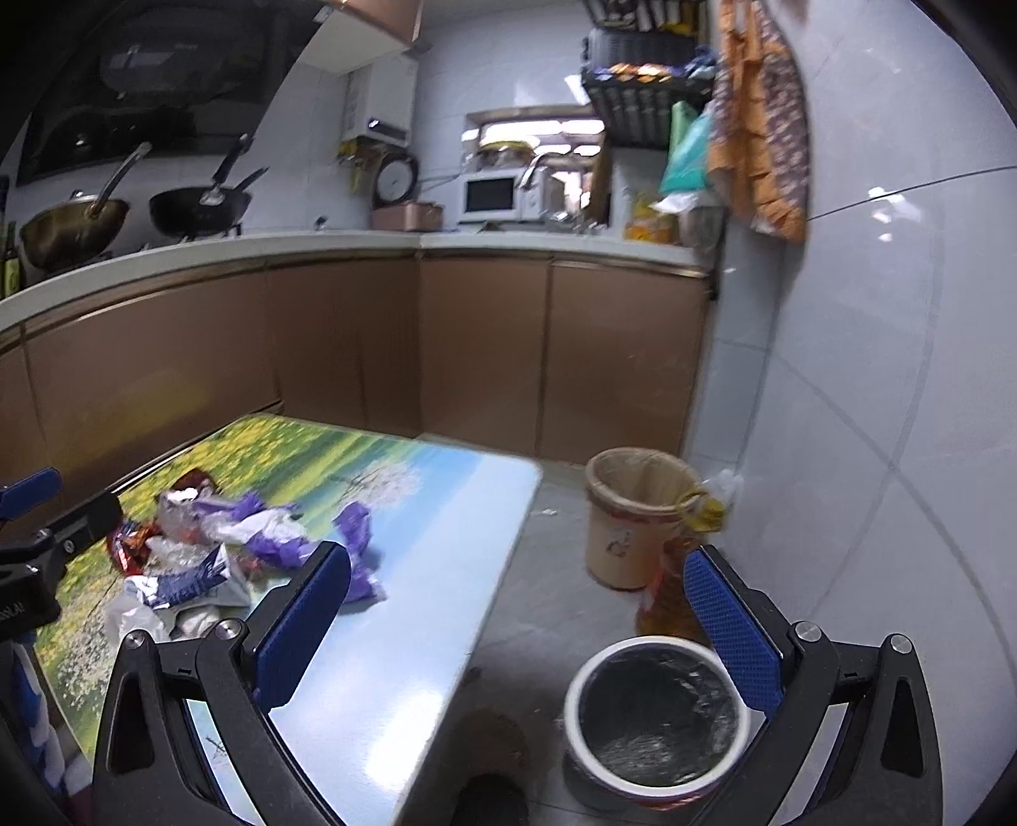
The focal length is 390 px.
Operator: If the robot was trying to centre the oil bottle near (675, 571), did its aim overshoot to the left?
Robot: yes
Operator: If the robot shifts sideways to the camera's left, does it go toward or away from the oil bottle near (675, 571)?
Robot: away from
